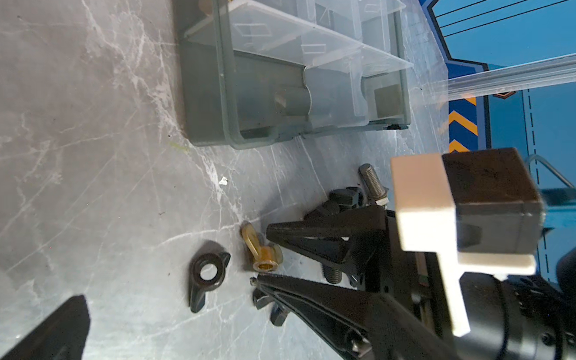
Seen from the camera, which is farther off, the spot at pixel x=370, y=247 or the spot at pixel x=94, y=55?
spot at pixel x=370, y=247

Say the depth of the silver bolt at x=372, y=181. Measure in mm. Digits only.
385

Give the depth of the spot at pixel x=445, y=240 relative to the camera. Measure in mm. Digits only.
137

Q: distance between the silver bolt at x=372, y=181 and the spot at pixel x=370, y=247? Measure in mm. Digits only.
174

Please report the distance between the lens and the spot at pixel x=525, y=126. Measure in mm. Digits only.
832

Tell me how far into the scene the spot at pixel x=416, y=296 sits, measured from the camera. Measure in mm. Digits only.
184

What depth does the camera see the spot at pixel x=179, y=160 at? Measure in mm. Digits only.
171

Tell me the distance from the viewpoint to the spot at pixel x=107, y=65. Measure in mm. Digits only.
133

